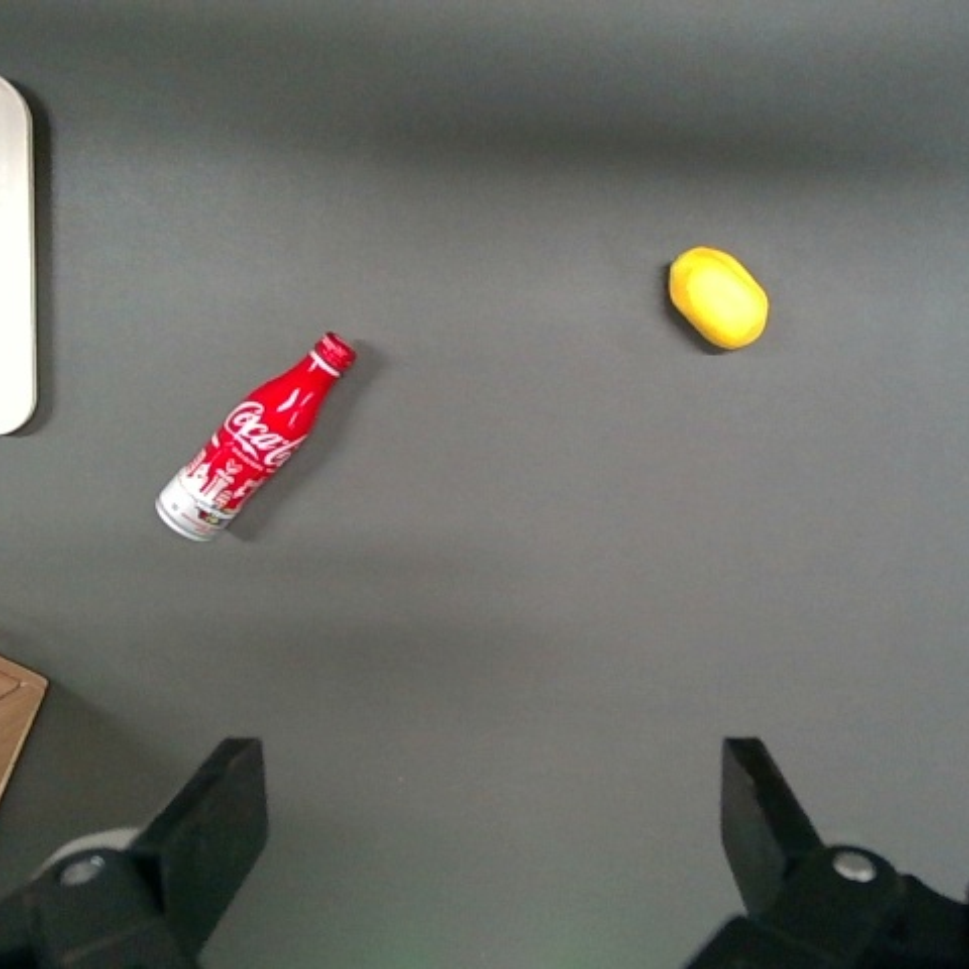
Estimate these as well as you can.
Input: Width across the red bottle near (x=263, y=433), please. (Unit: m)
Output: That'd be about 0.050 m.
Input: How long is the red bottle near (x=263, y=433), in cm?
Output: Estimated 19.1 cm.
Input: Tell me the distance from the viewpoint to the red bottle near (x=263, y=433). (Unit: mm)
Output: The depth is 567 mm.
